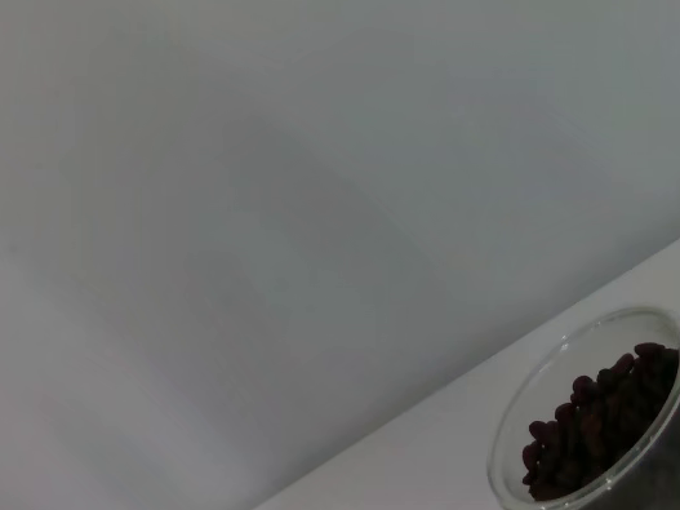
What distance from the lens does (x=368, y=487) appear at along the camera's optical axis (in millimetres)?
531

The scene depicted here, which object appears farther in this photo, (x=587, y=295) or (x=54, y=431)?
(x=54, y=431)

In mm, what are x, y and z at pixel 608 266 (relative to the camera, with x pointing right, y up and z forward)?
(168, -7, 485)

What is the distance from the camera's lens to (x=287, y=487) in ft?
2.237

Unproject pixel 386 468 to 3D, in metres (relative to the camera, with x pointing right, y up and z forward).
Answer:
(0.031, -0.143, 0.527)

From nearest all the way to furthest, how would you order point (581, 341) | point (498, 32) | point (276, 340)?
point (581, 341) → point (498, 32) → point (276, 340)

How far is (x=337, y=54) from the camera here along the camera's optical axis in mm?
456

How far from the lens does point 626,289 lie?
432 mm

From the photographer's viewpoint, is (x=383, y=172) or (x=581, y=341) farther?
(x=383, y=172)

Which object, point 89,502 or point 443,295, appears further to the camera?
point 89,502

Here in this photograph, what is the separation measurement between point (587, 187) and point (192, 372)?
13.52 inches

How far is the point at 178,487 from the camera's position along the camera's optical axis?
0.720 metres

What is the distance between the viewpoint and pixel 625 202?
461mm

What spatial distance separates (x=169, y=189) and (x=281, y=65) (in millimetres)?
127

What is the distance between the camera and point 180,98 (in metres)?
0.495

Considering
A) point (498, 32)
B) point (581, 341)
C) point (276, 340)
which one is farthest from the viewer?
point (276, 340)

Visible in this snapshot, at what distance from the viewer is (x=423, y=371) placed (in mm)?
572

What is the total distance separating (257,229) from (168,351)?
15.2 cm

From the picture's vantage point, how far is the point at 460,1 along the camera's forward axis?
0.424 meters

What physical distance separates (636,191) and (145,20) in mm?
308

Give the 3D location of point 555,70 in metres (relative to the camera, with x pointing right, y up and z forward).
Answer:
(0.120, 0.103, 0.432)

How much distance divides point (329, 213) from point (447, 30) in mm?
145

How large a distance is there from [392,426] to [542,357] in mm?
152
